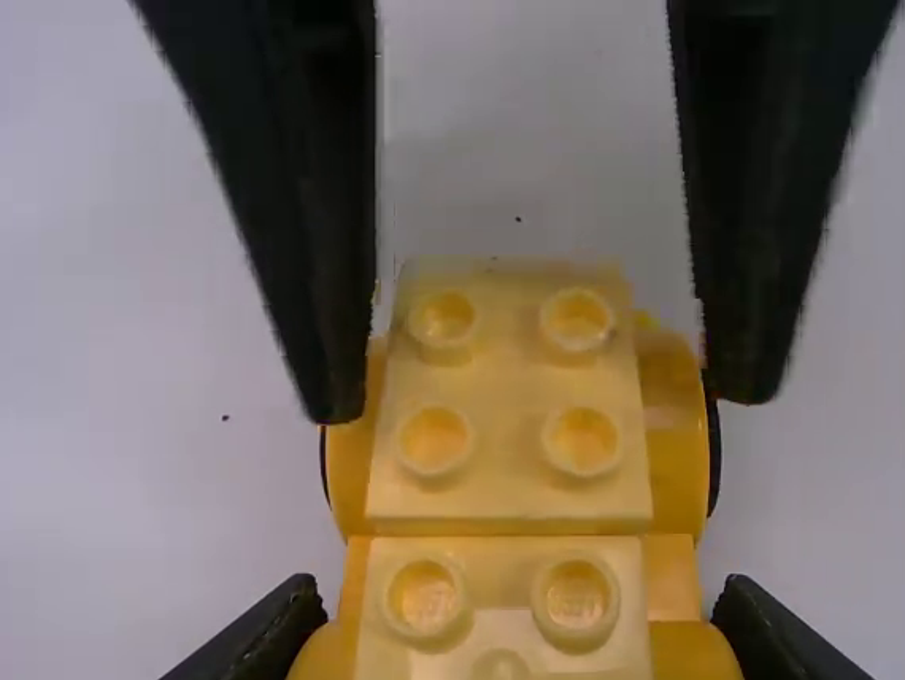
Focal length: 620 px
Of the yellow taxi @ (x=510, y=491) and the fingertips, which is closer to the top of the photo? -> The yellow taxi @ (x=510, y=491).
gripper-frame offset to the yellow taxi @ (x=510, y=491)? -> Left by 0.0 cm, up by 3.0 cm and back by 1.1 cm.
